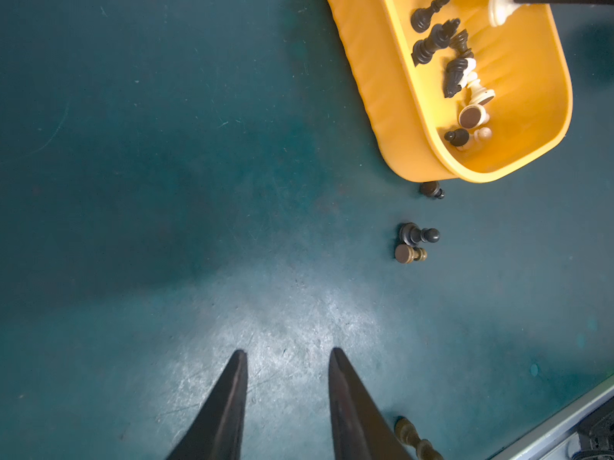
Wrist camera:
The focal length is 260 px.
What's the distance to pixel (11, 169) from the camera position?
approximately 13.4 cm
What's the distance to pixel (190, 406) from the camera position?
approximately 16.6 cm
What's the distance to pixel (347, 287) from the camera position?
approximately 21.3 cm
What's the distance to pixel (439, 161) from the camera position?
approximately 18.0 cm
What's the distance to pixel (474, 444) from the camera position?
approximately 25.7 cm
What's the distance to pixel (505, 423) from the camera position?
approximately 27.3 cm
